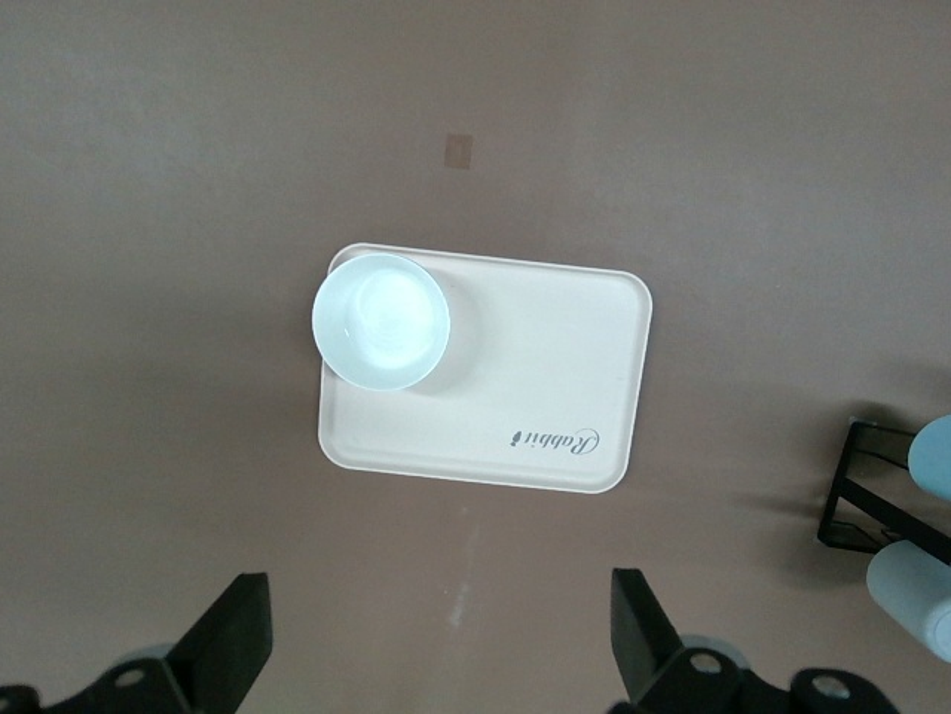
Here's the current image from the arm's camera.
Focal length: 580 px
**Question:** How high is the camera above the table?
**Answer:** It's 55.3 cm up.

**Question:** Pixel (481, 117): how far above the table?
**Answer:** Its height is 0.0 cm.

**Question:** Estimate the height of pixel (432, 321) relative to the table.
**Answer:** It's 2.2 cm up.

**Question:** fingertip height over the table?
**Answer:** I'd estimate 40.3 cm.

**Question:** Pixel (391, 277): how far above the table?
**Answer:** Its height is 2.0 cm.

